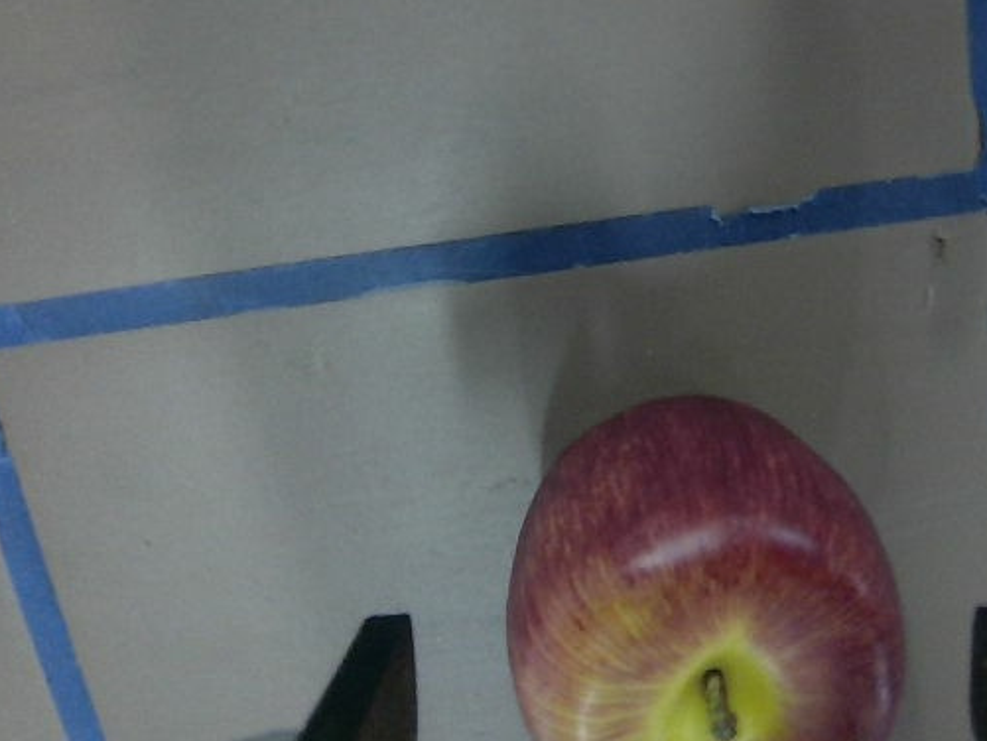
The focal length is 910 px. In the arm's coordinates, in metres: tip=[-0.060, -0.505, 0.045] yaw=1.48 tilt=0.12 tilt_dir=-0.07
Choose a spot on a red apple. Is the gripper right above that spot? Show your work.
Red apple: pixel (704, 606)
Spot straight below the gripper: (686, 630)
Gap right in the image ≈ 0.002 m
Gap up in the image ≈ 0.008 m
Image right, in the arm's axes = (cos(yaw), sin(yaw)) = (cos(1.48), sin(1.48)) = (0.091, 0.996)
Image up, in the arm's axes = (-sin(yaw), cos(yaw)) = (-0.996, 0.091)
Move = gap right * image right + gap up * image up = 0.002 * (0.091, 0.996) + 0.008 * (-0.996, 0.091) = (-0.008, 0.003) m
New position = tip + move = (-0.060, -0.505) + (-0.008, 0.003) = (-0.068, -0.502) m
Length of the move = sqrt((-0.008)^2 + 0.003^2) = 0.009 m
Lined up (within 0.02 m)? 0.009 < 0.02, so yes
